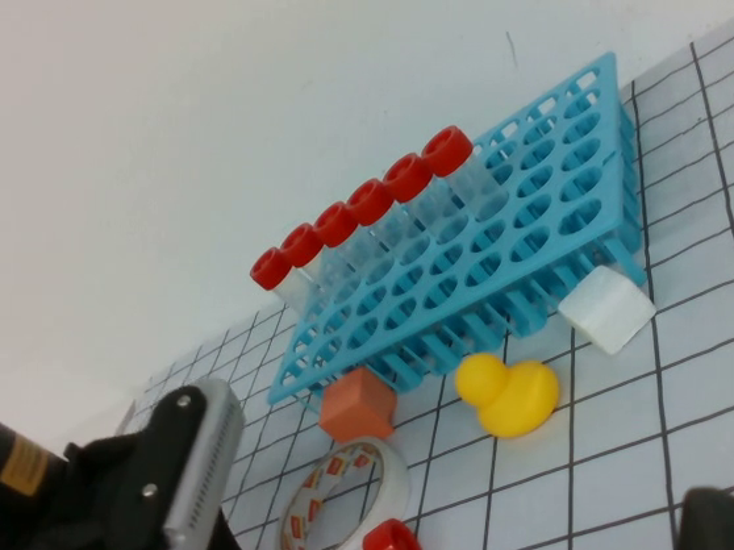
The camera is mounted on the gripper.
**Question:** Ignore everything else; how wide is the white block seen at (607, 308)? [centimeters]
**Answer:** I'd put it at 3.8 centimeters.

